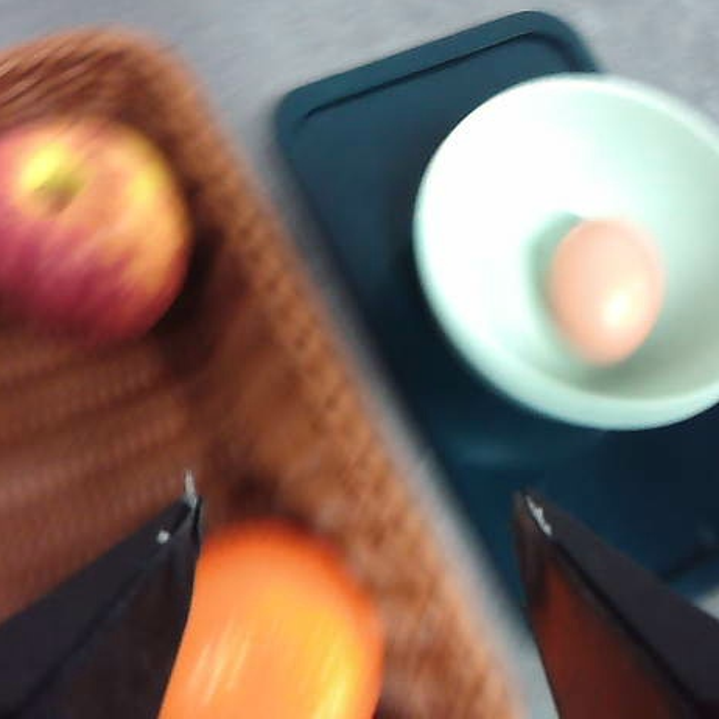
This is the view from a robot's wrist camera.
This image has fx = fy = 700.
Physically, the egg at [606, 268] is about 7cm in length.
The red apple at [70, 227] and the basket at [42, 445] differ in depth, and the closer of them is the red apple.
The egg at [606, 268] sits 31cm from the camera.
